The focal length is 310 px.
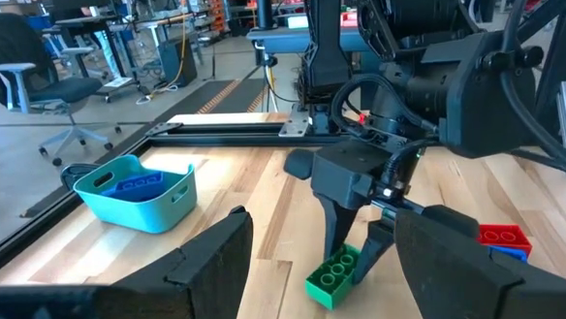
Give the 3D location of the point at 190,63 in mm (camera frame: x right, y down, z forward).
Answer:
(-1226, -1273, 4253)

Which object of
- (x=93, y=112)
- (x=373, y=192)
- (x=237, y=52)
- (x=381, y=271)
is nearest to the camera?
(x=373, y=192)

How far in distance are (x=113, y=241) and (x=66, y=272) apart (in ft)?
0.192

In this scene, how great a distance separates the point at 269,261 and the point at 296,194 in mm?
129

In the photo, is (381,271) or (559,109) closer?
(381,271)

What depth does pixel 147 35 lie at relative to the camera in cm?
432.3

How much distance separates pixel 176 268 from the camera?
2.55 inches

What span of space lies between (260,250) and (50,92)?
285.0 centimetres

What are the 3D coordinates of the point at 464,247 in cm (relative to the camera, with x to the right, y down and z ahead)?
(4.4, 2.1, 7.2)

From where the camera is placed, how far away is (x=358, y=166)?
22.7 cm

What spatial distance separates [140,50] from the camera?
432.5cm

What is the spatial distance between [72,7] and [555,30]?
174.06 inches

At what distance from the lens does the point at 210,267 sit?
0.068m

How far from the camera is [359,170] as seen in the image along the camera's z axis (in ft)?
0.727

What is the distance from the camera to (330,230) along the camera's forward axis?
30.5 cm

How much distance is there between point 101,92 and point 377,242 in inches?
175.45

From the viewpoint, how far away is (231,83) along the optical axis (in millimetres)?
3945

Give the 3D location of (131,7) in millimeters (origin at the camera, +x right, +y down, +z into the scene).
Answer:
(-1861, -1870, 3958)

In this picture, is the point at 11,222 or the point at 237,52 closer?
the point at 11,222

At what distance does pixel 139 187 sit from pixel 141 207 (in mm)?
64

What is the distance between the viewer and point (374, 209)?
1.337 feet

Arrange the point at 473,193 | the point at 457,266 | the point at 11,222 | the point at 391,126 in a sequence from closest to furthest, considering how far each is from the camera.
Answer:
1. the point at 457,266
2. the point at 391,126
3. the point at 473,193
4. the point at 11,222

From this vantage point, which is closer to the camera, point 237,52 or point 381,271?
point 381,271
